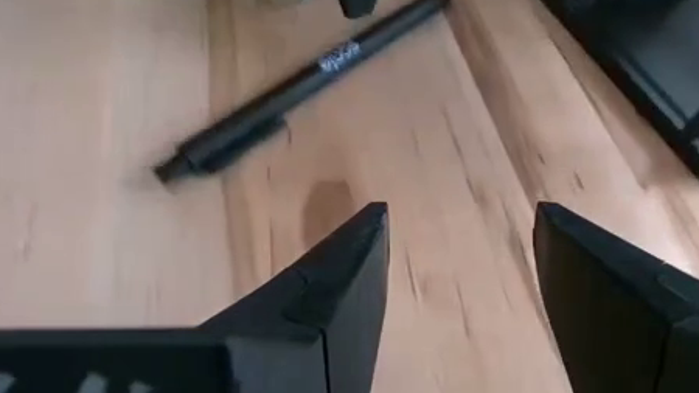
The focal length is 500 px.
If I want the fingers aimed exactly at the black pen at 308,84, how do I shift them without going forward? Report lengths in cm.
5.1 cm to the left, then 0.9 cm up

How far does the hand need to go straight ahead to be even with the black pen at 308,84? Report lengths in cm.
Approx. 8.1 cm

